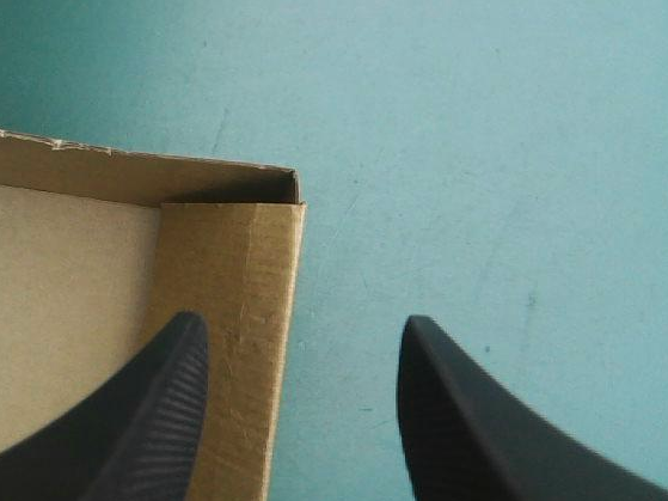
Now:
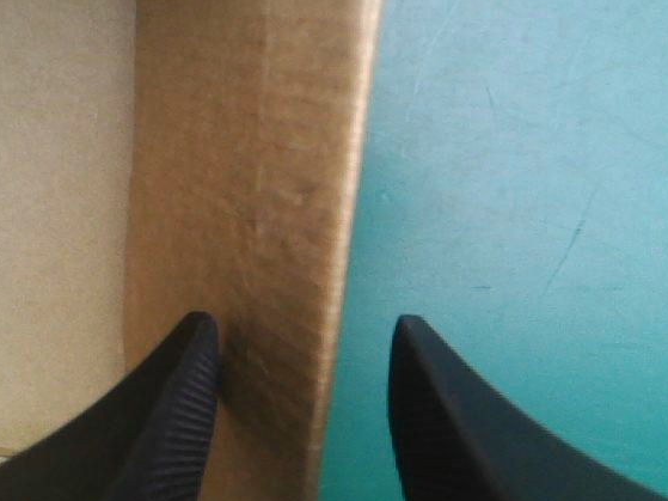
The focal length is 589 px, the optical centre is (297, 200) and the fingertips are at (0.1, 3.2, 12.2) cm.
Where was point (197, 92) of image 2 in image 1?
[204, 270]
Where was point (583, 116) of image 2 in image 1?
[420, 292]
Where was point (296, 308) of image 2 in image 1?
[260, 377]
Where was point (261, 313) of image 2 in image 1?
[239, 385]
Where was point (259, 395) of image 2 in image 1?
[238, 431]
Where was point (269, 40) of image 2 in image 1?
[250, 245]
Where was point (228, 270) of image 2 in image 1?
[220, 366]
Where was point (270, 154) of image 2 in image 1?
[248, 299]
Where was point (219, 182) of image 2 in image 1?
[216, 318]
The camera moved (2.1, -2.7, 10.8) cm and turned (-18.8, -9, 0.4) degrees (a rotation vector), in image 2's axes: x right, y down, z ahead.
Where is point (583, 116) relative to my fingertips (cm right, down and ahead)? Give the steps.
Same point in image 1: (420, 292)
Lens distortion: small
With the camera's turn undone = (420, 292) rotated by (18.8, 9, -0.4) degrees = (522, 95)
Shift in x = 522 - 583 = -61 px
Pixels from centre = 522 - 297 = 225 px
Depth = (focal length * move right - pixels from centre * move ahead) / shift = (589 * 2.1 - 225 * 10.8) / (-61) = (1236.9 - 2430) / (-61) = -1193.1 / (-61) = 19.6 cm
Right of the camera = (x - centre x) * depth / focal length = (583 - 297) * 19.6 / 589 = 9.5 cm
Down from the camera = (y - centre y) * depth / focal length = (116 - 200) * 19.6 / 589 = -2.8 cm
From the fingertips = (right, down, depth) - fingertips = (9.5, -2.8, 19.6) - (0.1, 3.2, 12.2) = (9.4, -6.0, 7.4) cm
Between the fingers? no
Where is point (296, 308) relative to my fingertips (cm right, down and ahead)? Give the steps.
Same point in image 1: (260, 377)
Lens distortion: small
With the camera's turn undone = (260, 377) rotated by (18.8, 9, -0.4) degrees = (354, 178)
Shift in y = 178 - 308 = -130 px
Pixels from centre = 178 - 200 = -22 px
Depth = (focal length * move down - pixels from centre * move ahead) / shift = (589 * (-2.7) - (-22) * 10.8) / (-130) = (-1590.3 - (-237.6)) / (-130) = -1352.7 / (-130) = 10.4 cm
Right of the camera = (x - centre x) * depth / focal length = (296 - 297) * 10.4 / 589 = 0.0 cm
Down from the camera = (y - centre y) * depth / focal length = (308 - 200) * 10.4 / 589 = 1.9 cm
From the fingertips = (right, down, depth) - fingertips = (0.0, 1.9, 10.4) - (0.1, 3.2, 12.2) = (-0.1, -1.3, -1.8) cm
Between the fingers? no
